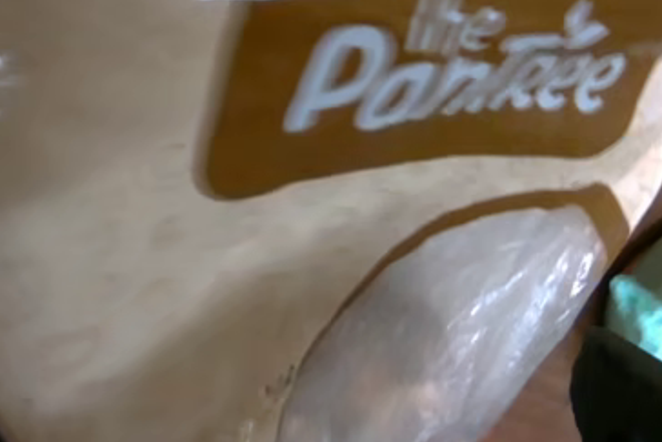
<question>Please estimate how far the bag at pixel (155, 179) lies ahead of the gripper tips along its pointing axis. [centimetres]</question>
<answer>4.9</answer>
<question>The bag at pixel (155, 179), left of the hand or right of it?</question>
<answer>left</answer>
